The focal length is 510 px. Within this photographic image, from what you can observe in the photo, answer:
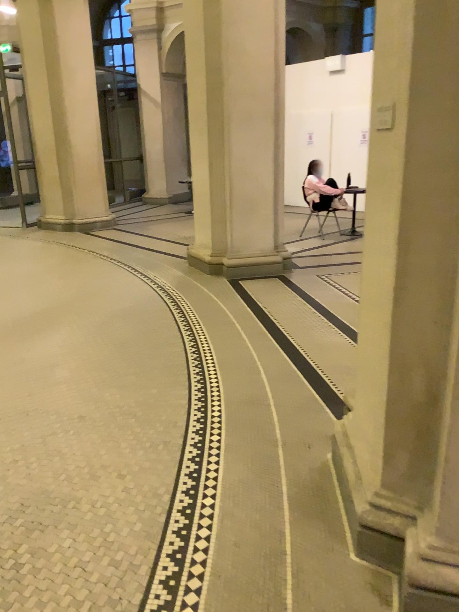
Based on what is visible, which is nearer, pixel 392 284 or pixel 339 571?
pixel 392 284

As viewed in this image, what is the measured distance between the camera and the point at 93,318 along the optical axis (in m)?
4.58

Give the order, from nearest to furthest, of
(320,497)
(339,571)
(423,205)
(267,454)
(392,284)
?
1. (423,205)
2. (392,284)
3. (339,571)
4. (320,497)
5. (267,454)

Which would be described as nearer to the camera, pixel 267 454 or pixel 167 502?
pixel 167 502

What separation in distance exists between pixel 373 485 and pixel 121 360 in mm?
2223

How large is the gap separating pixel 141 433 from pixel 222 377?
0.79 meters

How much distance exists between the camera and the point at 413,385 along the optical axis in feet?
5.64

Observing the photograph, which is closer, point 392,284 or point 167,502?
point 392,284

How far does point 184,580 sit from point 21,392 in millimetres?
1905

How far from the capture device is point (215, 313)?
4.63 meters

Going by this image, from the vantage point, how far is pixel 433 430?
67.8 inches

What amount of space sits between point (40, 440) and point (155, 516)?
93cm

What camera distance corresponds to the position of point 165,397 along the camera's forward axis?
3166 mm

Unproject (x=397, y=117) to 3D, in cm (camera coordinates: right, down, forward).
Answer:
(53, -57, 160)

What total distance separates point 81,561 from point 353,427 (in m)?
1.24

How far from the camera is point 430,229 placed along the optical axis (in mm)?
1552

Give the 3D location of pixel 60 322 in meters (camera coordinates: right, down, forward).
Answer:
(-1.50, 0.21, 4.49)

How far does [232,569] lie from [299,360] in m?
1.89

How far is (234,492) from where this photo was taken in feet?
7.51

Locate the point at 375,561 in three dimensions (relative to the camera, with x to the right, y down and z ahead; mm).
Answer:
(538, 963, 1857)

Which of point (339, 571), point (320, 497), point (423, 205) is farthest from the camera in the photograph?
point (320, 497)

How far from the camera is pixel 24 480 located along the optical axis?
2.41 m

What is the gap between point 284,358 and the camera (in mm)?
3666
